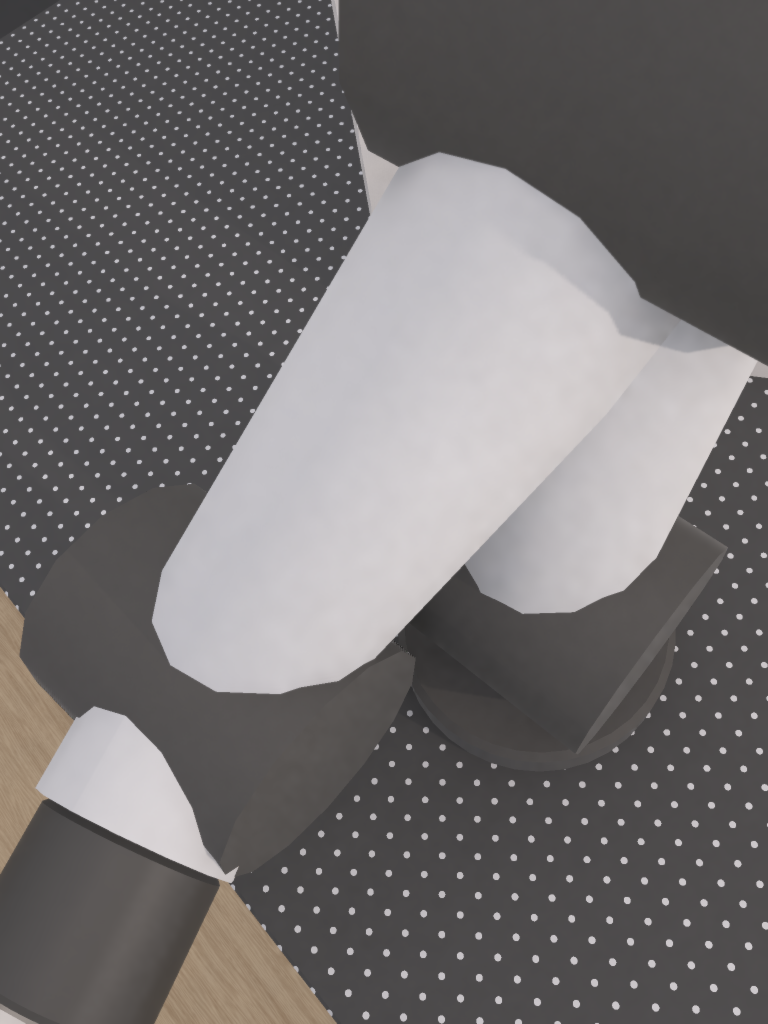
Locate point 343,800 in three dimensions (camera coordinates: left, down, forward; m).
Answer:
(0.021, 0.151, 0.455)

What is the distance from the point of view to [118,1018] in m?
0.290

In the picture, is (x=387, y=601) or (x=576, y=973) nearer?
(x=387, y=601)

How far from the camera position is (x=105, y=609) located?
0.319m

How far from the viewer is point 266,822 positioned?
1.052 feet

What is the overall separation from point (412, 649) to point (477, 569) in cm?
12.3

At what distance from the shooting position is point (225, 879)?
0.319m

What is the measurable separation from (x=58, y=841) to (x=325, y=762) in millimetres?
98

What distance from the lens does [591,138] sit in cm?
16.3

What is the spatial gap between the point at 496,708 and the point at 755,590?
16.4 cm

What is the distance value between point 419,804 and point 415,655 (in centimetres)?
7.7

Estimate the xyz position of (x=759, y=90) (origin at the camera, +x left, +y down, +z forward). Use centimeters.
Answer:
(-6.1, -6.8, 14.1)

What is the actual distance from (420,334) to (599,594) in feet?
0.509

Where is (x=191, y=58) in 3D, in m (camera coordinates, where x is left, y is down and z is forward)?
(0.161, -0.380, 0.729)

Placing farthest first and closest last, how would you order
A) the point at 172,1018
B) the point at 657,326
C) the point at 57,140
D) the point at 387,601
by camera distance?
the point at 172,1018 → the point at 57,140 → the point at 387,601 → the point at 657,326

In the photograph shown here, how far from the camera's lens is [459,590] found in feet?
1.156

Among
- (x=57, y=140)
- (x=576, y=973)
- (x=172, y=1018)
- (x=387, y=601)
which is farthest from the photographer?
(x=172, y=1018)

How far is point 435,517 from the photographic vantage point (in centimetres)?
23.8

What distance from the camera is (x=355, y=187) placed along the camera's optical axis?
2.109ft

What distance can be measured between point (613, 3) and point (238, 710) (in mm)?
231

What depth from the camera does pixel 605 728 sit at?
42.1cm

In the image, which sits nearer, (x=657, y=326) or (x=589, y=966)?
(x=657, y=326)
